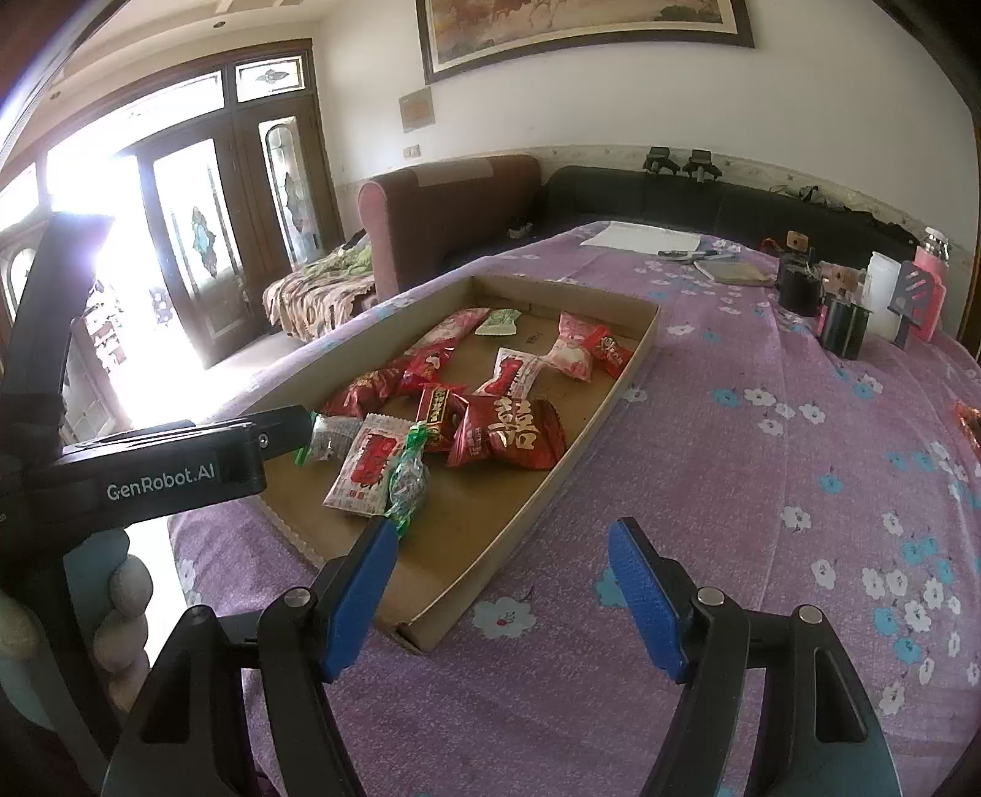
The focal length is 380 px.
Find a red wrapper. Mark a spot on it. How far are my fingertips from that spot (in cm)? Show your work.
Where the fingertips would meet: pixel (503, 526), depth ≈ 12.9 cm
Red wrapper: pixel (498, 427), depth ≈ 20.5 cm
Ahead = object depth − fingertip depth = 20.5 − 12.9 = 7.6 cm
Right of the fingertips ≈ -0.2 cm
Down from the fingertips ≈ -3.3 cm
Total distance = √(ahead² + right² + down²) = √(7.6² + (-0.2)² + (-3.3)²) = 8.3 cm
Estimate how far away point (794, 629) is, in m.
0.051
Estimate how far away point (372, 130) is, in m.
2.135
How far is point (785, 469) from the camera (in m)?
0.188
